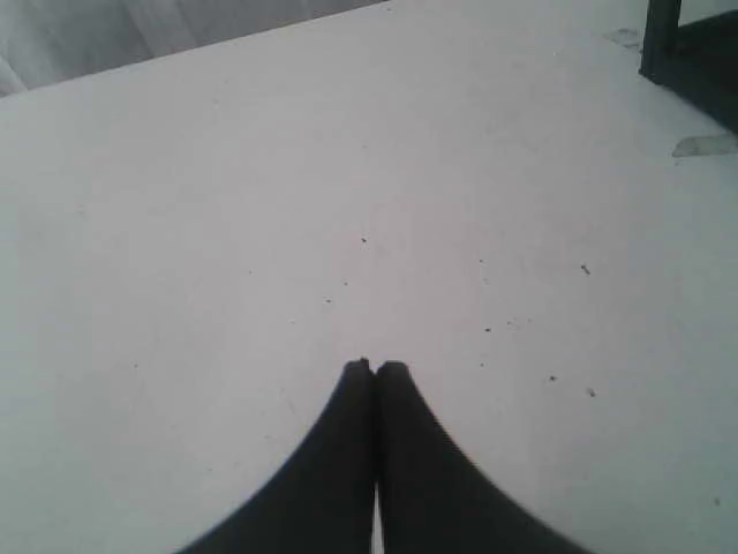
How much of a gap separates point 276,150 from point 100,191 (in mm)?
153

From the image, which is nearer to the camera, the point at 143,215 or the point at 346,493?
the point at 346,493

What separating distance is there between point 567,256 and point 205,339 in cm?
20.6

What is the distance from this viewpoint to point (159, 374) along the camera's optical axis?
31.0 cm

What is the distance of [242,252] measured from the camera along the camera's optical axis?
0.376 meters

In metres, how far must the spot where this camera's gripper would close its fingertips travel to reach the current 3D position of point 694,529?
0.153

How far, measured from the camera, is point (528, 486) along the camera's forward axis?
8.80 inches

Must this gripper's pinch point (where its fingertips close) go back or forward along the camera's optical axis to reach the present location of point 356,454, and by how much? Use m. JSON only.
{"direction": "back", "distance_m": 0.039}

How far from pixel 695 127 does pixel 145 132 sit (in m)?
0.468

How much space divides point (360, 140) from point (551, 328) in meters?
0.236

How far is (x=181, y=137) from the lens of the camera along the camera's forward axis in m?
0.529

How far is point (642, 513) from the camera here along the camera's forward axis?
208mm

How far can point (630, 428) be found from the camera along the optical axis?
0.232 metres

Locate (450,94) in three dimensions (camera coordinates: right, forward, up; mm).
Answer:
(70, 478, 132)

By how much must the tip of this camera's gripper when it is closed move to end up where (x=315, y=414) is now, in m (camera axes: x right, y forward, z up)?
(-0.026, 0.150, -0.046)

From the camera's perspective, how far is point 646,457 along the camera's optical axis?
0.729 feet

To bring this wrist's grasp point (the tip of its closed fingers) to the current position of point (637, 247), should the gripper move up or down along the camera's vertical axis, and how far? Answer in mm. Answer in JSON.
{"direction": "up", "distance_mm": 34}

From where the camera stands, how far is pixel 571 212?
1.100 feet

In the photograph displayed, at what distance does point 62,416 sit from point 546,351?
25.1 centimetres

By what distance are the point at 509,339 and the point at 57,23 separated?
74.8cm

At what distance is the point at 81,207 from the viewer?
470mm

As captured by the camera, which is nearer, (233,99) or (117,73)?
(233,99)

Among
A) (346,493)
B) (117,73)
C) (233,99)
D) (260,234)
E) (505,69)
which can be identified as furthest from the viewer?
(117,73)

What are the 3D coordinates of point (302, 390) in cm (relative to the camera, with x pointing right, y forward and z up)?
(-3.2, 28.1, -6.9)

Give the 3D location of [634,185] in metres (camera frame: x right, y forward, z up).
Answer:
(0.159, 0.341, 0.039)

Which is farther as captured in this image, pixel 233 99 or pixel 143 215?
pixel 233 99

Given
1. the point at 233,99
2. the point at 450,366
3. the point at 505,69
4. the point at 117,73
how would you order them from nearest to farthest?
1. the point at 450,366
2. the point at 505,69
3. the point at 233,99
4. the point at 117,73
